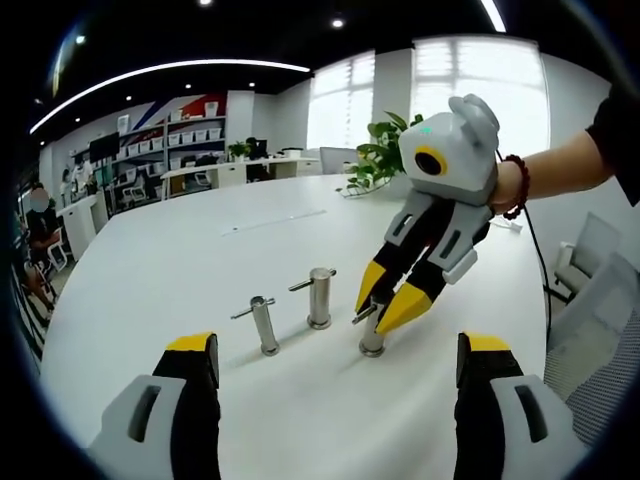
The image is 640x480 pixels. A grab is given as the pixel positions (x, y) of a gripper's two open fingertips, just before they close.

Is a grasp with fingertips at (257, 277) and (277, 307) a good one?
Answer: No

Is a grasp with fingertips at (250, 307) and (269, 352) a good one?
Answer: Yes

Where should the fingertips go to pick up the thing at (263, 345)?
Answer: [[243, 322], [244, 342]]

